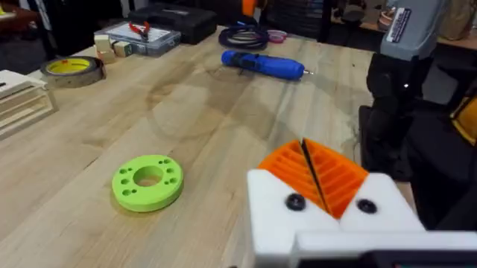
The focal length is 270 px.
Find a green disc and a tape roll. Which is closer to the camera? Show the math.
Green disc: pixel (147, 177), depth: about 37.4 cm
Tape roll: pixel (70, 71), depth: about 58.6 cm
Comparison: 37.4 < 58.6
Closer: green disc
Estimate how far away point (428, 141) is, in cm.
101.8
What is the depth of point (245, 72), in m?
0.67
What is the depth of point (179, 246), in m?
0.30
